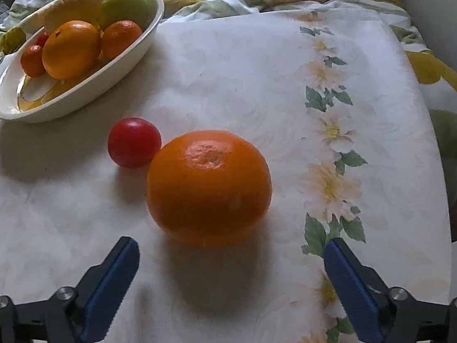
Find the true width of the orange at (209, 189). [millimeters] 56
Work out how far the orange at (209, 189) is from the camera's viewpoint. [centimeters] 9.9
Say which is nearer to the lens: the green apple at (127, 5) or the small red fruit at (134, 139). small red fruit
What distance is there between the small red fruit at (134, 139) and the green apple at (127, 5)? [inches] 5.6
